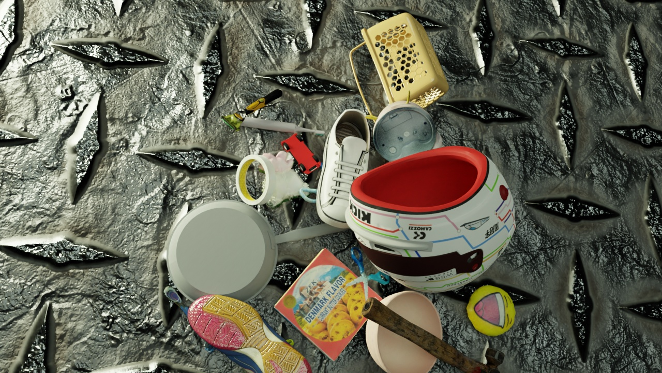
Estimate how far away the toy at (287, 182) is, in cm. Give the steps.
Edges: (280, 151), (280, 204)
Actual span across the view: about 10.2 cm
Apparent span = 204 - 151 = 53 px
Focal length: about 470 px
Distance = focal length * actual span / apparent span = 470 * 10.2 / 53 = 90.5 cm
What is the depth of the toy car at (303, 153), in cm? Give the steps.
Edges: (287, 138), (314, 171)
Actual span across the view: about 8.3 cm
Apparent span = sqrt((314 - 287)^2 + (171 - 138)^2) = 43 px
Distance = focal length * actual span / apparent span = 470 * 8.3 / 43 = 90.7 cm
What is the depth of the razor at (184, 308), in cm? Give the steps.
Edges: (166, 286), (214, 351)
Actual span across the view: about 14.1 cm
Apparent span = sqrt((214 - 166)^2 + (351 - 286)^2) = 81 px
Distance = focal length * actual span / apparent span = 470 * 14.1 / 81 = 81.8 cm
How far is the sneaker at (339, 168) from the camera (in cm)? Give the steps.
Edges: (355, 109), (333, 227)
Actual span across the view: about 22.5 cm
Apparent span = sqrt((355 - 333)^2 + (227 - 109)^2) = 120 px
Distance = focal length * actual span / apparent span = 470 * 22.5 / 120 = 88.1 cm
